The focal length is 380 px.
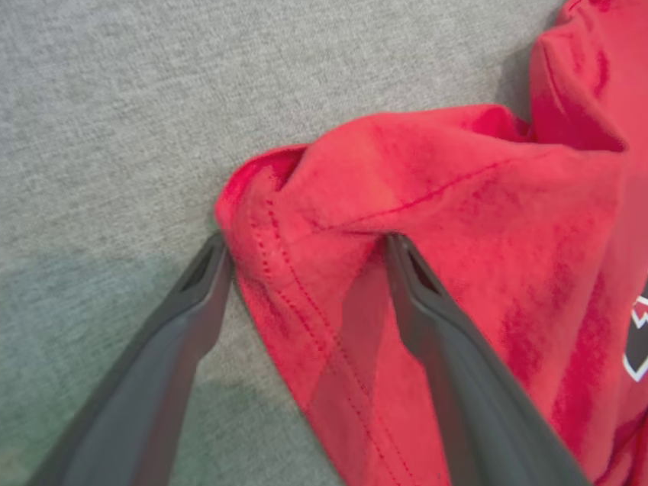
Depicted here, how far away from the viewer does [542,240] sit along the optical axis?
11.6cm

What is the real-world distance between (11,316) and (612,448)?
0.208 meters

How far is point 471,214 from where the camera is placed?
0.108 meters

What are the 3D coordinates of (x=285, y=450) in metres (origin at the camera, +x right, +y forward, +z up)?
(-0.011, 0.102, -0.056)

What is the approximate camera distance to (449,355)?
74mm

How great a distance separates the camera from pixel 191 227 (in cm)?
9.7

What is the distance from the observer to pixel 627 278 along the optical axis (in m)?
0.145

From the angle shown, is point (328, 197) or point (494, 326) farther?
point (494, 326)

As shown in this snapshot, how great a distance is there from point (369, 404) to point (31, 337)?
0.290 ft

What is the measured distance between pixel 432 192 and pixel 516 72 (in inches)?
3.86

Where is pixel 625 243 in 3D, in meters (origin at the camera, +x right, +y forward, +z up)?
(0.114, 0.147, 0.000)

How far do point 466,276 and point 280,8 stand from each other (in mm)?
103

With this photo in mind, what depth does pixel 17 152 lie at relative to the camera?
82 millimetres

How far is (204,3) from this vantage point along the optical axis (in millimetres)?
106

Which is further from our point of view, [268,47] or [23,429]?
[268,47]

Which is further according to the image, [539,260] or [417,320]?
[539,260]

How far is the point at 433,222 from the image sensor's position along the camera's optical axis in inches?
4.21

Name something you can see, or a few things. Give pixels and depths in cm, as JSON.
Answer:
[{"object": "garment", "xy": [493, 213], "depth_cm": 11.0}]
